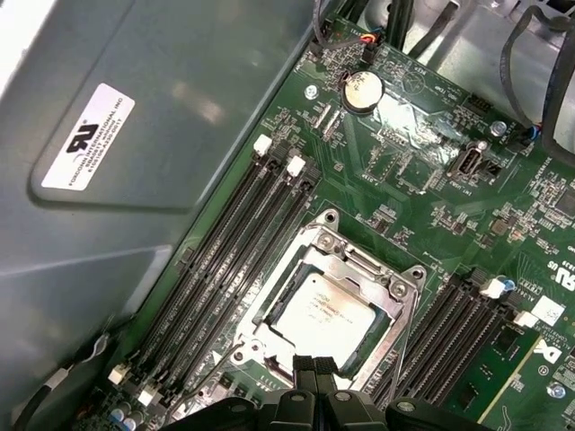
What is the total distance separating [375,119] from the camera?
0.632 ft

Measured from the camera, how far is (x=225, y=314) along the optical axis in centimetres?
20.0

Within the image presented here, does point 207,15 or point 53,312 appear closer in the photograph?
point 207,15

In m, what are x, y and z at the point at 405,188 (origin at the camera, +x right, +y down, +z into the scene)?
(0.064, -0.017, 0.192)

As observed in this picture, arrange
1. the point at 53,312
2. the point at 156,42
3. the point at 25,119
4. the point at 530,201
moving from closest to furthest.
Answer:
the point at 25,119 < the point at 156,42 < the point at 53,312 < the point at 530,201

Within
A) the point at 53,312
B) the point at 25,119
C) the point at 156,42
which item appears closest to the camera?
the point at 25,119

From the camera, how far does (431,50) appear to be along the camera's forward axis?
20.4 centimetres

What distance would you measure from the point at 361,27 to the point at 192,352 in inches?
8.48

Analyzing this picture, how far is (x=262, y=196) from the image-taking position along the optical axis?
19.6 cm

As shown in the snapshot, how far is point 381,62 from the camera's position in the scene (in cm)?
19.2

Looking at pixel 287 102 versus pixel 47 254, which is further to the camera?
pixel 287 102

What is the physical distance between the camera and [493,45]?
19.9 centimetres

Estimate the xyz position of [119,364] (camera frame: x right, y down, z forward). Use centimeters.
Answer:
(-9.3, 7.9, 19.3)

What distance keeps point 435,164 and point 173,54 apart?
0.470ft

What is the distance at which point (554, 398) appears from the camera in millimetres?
185

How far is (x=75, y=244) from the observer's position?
4.53 inches

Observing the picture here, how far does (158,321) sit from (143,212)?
0.282 feet

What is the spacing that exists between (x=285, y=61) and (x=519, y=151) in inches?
5.22

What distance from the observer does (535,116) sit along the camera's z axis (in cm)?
19.6

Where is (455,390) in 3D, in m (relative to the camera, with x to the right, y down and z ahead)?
(0.088, 0.089, 0.183)

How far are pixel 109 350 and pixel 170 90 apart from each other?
162 mm

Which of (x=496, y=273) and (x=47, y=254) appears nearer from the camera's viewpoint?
(x=47, y=254)

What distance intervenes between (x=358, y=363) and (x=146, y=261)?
12.7 cm
